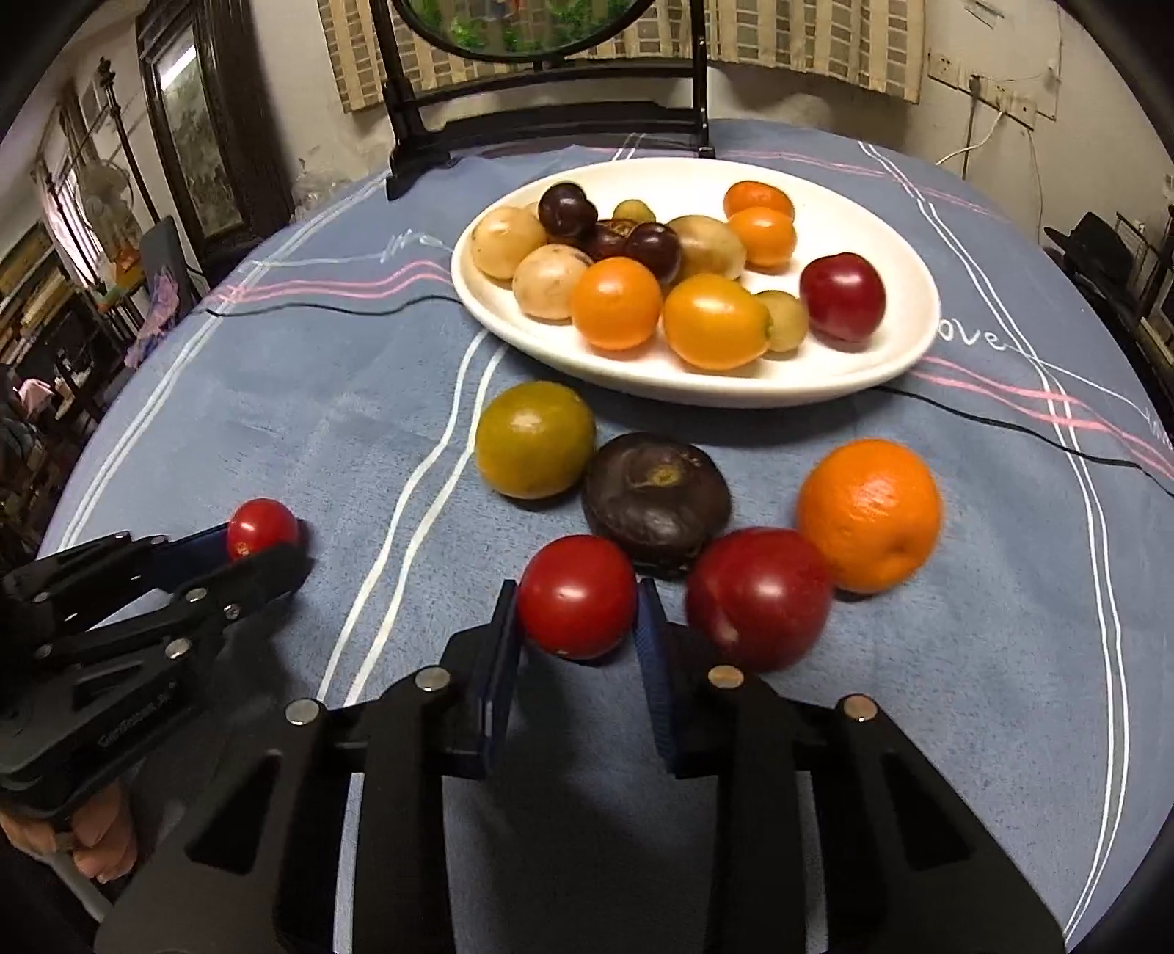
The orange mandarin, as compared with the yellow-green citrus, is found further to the right in the image.
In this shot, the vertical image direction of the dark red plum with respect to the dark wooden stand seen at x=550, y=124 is down.
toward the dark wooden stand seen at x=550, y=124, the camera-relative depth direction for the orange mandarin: farther
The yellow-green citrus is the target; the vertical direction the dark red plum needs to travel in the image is up.
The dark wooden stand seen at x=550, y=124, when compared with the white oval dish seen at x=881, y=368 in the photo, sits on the left.
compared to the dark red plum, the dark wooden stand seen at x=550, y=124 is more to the left in this shot.
